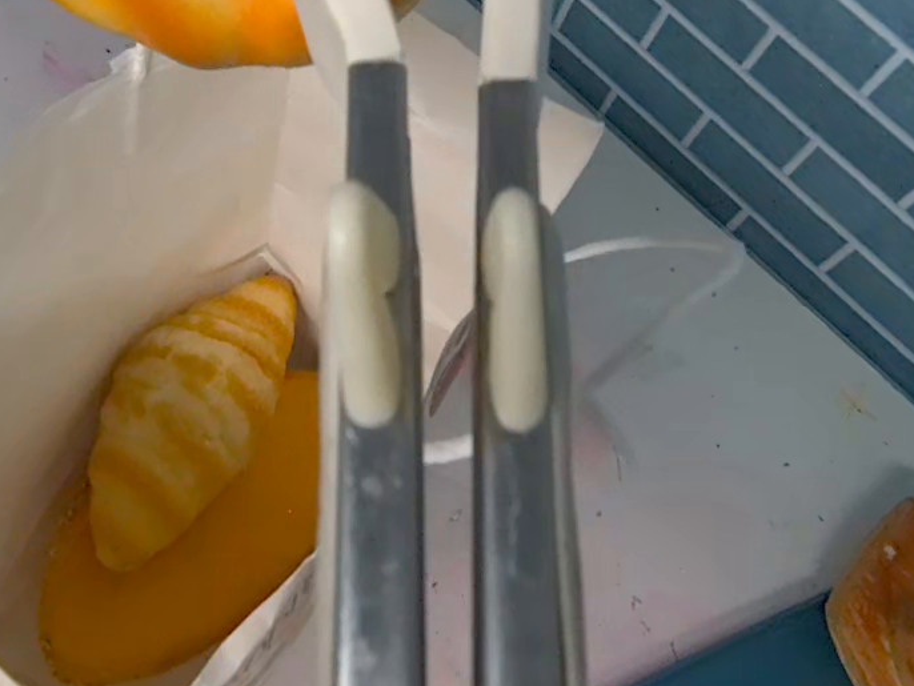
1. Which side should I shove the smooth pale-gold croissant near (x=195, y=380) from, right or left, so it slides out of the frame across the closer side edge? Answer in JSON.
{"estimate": "right"}
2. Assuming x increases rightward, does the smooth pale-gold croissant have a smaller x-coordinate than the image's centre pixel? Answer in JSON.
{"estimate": "yes"}
